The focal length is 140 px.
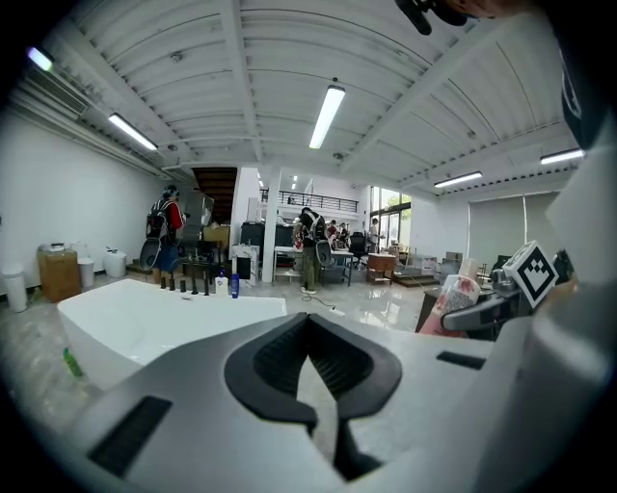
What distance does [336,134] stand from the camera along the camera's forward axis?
2181mm

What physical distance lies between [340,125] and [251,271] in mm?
3039

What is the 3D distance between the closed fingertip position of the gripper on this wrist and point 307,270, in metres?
2.702

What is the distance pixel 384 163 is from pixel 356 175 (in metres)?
0.784

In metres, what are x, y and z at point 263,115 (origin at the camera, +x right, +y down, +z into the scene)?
(-0.689, -2.017, 1.758)

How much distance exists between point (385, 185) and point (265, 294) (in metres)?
4.099

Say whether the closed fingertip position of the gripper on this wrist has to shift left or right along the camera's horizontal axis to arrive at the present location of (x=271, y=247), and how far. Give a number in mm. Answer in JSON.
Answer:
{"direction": "left", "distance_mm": 831}

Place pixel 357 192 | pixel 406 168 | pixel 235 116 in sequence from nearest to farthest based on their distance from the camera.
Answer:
pixel 235 116 < pixel 406 168 < pixel 357 192

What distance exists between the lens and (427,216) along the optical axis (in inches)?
177.97

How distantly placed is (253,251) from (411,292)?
3.711 metres

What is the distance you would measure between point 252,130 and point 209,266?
2563 mm

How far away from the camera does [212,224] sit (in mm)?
3020

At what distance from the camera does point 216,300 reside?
90.9 centimetres

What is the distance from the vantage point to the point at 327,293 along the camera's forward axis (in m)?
2.814

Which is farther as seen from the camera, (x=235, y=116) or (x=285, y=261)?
(x=285, y=261)

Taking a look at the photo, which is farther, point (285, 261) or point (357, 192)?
point (357, 192)

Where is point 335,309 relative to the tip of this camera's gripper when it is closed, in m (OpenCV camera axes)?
(0.430, 0.974, 2.044)

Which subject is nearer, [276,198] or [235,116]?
[235,116]

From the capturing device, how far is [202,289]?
2.234 meters

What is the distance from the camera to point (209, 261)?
2516mm

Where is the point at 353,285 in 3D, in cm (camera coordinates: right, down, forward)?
(109.9, 100.0, 337.9)

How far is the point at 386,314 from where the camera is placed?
6.726 feet

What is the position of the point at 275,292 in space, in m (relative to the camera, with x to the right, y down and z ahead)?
(-0.619, 0.900, 2.623)

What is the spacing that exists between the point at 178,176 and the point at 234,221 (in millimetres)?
2413

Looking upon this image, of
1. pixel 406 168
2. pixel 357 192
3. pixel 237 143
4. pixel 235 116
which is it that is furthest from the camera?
pixel 357 192

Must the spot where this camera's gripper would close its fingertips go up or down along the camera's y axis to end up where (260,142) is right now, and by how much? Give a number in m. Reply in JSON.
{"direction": "up", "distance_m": 2.112}

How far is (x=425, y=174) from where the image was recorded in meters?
2.792
